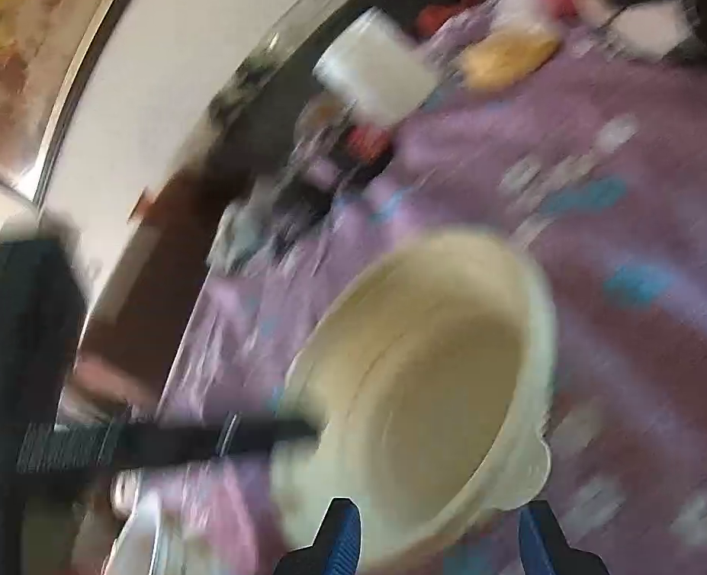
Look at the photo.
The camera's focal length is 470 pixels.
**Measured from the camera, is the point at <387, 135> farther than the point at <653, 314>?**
yes

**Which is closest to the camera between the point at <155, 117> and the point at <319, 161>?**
the point at <319, 161>

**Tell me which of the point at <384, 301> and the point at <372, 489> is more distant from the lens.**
the point at <384, 301>

